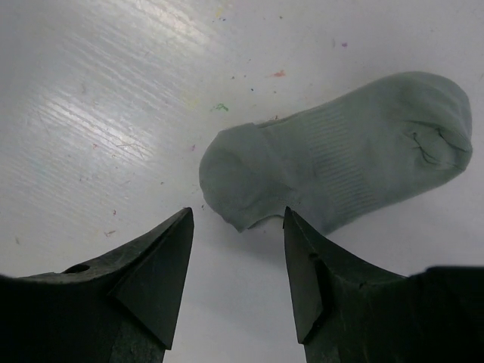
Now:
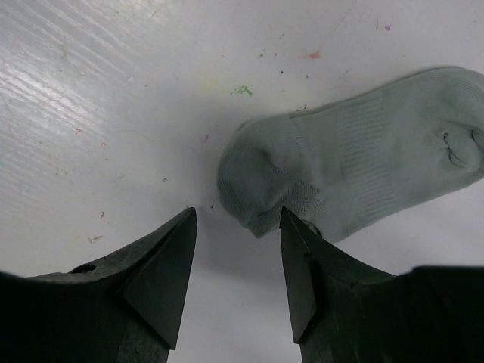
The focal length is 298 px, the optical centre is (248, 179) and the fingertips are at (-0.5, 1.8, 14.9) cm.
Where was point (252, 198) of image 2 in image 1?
[231, 197]
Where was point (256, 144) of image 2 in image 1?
[232, 150]
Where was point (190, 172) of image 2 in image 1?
[182, 176]
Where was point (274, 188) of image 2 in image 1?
[250, 188]
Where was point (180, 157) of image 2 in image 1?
[173, 164]
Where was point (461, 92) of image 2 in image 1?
[418, 93]
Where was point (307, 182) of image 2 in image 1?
[281, 182]
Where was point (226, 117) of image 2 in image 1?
[208, 130]
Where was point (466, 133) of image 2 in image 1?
[434, 131]
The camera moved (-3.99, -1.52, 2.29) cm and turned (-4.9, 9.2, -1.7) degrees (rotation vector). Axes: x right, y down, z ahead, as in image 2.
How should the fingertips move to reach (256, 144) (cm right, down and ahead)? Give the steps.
In image 1: (232, 150)
Lens distortion: small
Corrected for the turn = (232, 150) rotated by (4.9, -9.2, 1.7) degrees = (184, 122)
Disparity in x = 184 - 256 = -72 px
Pixels from centre = 184 - 248 = -64 px
Depth = (focal length * move right - pixels from centre * move ahead) / disparity = (298 * (-3.99) - (-64) * 2.29) / (-72) = (-1189.02 - (-146.56)) / (-72) = -1042.46 / (-72) = 14.5 cm
Right of the camera = (x - centre x) * depth / focal length = (256 - 248) * 14.5 / 298 = 0.4 cm
Down from the camera = (y - centre y) * depth / focal length = (144 - 179) * 14.5 / 298 = -1.7 cm
From the fingertips = (right, down, depth) - fingertips = (0.4, -1.7, 14.5) - (-0.5, 1.8, 14.9) = (0.9, -3.5, -0.4) cm
Would closing now pinch that exact spot? no
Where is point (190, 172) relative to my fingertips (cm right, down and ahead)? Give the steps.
In image 1: (182, 176)
Lens distortion: small
Corrected for the turn = (182, 176) rotated by (4.9, -9.2, 1.7) degrees = (130, 147)
Disparity in x = 130 - 190 = -60 px
Pixels from centre = 130 - 248 = -118 px
Depth = (focal length * move right - pixels from centre * move ahead) / disparity = (298 * (-3.99) - (-118) * 2.29) / (-60) = (-1189.02 - (-270.22)) / (-60) = -918.8 / (-60) = 15.3 cm
Right of the camera = (x - centre x) * depth / focal length = (190 - 248) * 15.3 / 298 = -3.0 cm
Down from the camera = (y - centre y) * depth / focal length = (172 - 179) * 15.3 / 298 = -0.4 cm
From the fingertips = (right, down, depth) - fingertips = (-3.0, -0.4, 15.3) - (-0.5, 1.8, 14.9) = (-2.5, -2.2, 0.4) cm
Would closing now pinch that exact spot? no
